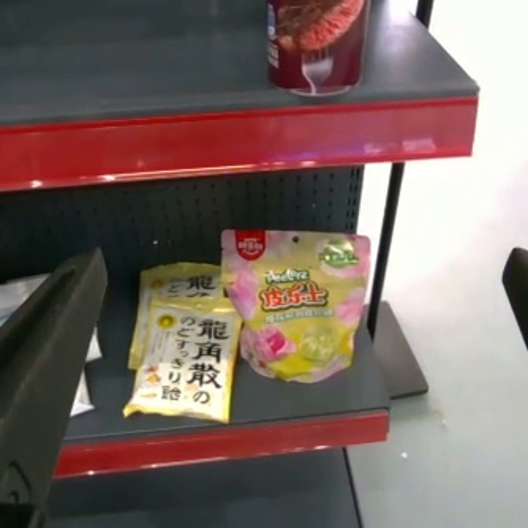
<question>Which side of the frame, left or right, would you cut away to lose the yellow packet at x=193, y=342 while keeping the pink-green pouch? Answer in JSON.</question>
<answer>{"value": "left"}</answer>
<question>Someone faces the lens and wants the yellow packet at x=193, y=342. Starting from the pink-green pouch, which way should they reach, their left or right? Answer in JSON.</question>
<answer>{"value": "right"}</answer>
